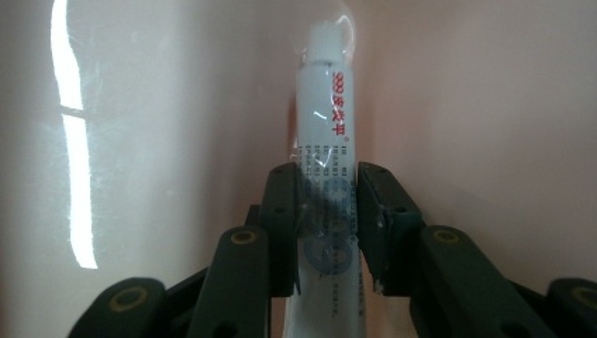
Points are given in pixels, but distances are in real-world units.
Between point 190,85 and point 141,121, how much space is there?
25 millimetres

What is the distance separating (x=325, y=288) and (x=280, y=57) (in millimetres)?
101

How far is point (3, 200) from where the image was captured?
10.9 cm

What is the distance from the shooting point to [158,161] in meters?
0.127

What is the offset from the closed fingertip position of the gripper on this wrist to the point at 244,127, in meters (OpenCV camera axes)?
(-0.034, -0.026, 0.025)

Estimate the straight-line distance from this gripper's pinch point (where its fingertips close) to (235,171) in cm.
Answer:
4.8

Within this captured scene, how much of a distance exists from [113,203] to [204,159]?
0.131ft

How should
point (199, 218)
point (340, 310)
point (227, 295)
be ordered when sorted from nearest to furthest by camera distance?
point (227, 295) < point (340, 310) < point (199, 218)

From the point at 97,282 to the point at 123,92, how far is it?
0.259 feet

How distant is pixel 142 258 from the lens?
0.431 ft

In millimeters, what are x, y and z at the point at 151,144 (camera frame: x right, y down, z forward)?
(-60, -10, 125)

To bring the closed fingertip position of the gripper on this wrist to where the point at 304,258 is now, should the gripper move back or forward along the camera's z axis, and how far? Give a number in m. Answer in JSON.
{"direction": "back", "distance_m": 0.020}

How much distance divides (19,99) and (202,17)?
7.2cm

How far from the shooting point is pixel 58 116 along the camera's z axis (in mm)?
111

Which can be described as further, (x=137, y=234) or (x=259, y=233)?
(x=137, y=234)

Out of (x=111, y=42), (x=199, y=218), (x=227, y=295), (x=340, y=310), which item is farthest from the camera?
(x=199, y=218)

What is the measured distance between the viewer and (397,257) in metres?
0.074

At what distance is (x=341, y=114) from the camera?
3.52 inches

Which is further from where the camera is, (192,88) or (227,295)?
(192,88)

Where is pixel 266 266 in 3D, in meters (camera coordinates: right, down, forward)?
(-0.006, 0.019, 0.060)

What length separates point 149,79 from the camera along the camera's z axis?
121mm

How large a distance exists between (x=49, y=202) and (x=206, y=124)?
0.214 ft

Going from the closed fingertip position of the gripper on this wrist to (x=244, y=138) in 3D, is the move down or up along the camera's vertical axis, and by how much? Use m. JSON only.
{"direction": "up", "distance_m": 0.021}

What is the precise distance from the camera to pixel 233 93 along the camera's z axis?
0.440ft

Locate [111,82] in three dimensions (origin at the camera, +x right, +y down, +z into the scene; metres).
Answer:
(-0.071, -0.033, 0.116)

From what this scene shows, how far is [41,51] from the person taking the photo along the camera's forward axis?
0.348 ft
